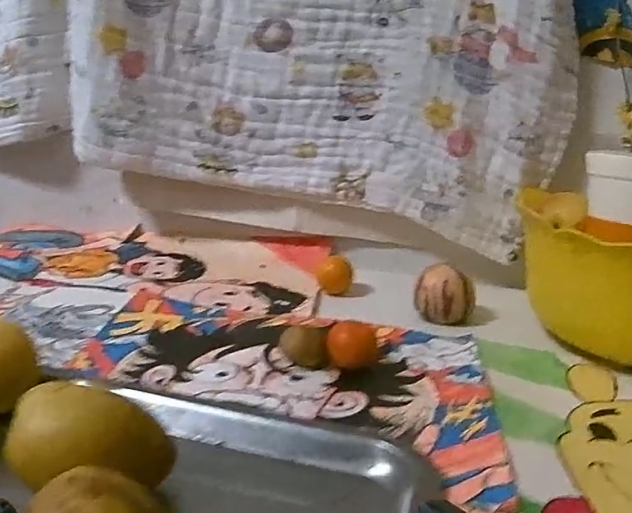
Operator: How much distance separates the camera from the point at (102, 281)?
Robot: 20.5 in.
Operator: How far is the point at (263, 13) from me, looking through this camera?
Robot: 21.2 in.
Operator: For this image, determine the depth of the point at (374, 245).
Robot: 23.7 in.
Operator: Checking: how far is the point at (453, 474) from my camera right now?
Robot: 10.7 in.
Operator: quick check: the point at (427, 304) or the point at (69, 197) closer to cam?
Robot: The point at (427, 304).
